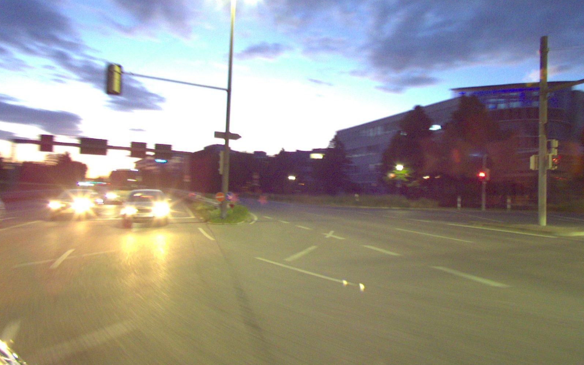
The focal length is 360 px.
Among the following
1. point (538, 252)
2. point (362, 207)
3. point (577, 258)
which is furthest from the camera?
point (362, 207)

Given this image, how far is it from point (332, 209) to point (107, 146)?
1448 inches

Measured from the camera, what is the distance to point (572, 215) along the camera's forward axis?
24.1m

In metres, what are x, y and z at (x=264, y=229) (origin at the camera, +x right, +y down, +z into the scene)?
(-1.10, 1.82, 14.48)

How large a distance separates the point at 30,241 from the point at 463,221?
18735 millimetres

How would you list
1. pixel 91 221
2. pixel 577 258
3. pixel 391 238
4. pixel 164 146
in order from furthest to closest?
pixel 164 146 → pixel 91 221 → pixel 391 238 → pixel 577 258

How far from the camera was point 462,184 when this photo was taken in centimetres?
4345

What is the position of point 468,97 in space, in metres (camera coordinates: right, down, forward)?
(20.08, -9.42, 40.84)

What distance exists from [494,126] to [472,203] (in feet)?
28.4

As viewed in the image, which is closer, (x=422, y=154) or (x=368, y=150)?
(x=422, y=154)

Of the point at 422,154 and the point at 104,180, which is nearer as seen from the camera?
the point at 104,180

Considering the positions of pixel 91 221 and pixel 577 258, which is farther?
pixel 91 221

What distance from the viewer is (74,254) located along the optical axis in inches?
344

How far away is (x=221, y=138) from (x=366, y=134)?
61.2 metres

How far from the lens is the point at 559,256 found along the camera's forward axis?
8.71 m

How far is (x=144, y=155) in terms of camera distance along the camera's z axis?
53707 mm

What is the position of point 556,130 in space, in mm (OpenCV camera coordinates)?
(34740, -6570, 46985)

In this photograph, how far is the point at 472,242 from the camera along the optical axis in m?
11.2

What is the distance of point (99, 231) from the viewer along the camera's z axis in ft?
43.8

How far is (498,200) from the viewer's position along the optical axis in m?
41.7

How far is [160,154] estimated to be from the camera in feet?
176

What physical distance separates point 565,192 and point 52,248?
159 ft

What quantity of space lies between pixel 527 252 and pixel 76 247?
1173 centimetres
